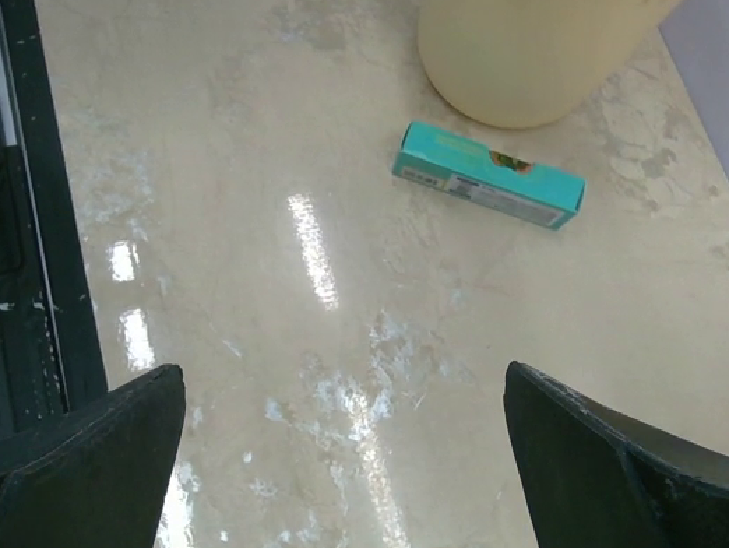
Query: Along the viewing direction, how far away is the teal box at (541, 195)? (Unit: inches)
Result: about 21.3 inches
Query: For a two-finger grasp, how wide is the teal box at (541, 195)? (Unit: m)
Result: about 0.053 metres
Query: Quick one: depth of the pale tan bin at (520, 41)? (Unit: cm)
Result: about 46.4 centimetres
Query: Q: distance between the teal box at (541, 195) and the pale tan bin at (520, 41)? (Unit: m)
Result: about 0.146 metres
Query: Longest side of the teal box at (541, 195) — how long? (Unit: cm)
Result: about 18.6 centimetres
